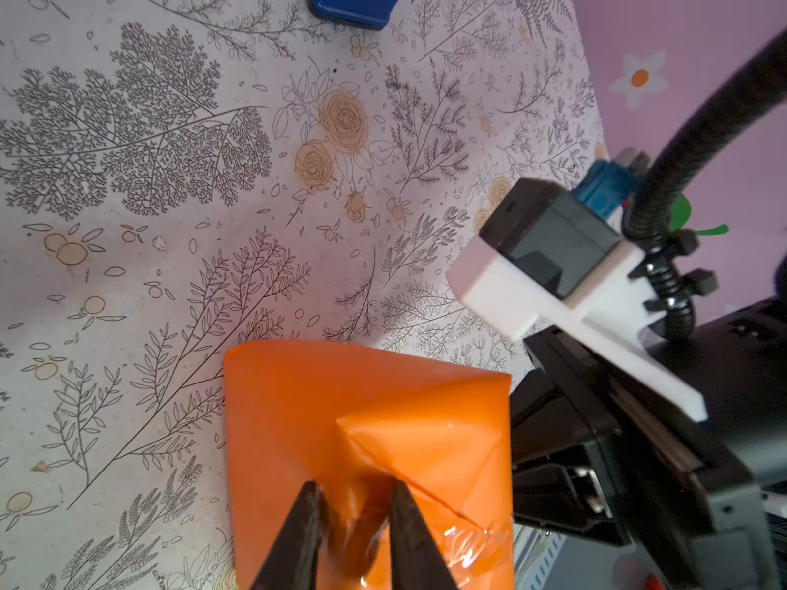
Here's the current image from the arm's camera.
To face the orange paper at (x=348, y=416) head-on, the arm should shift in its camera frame up.
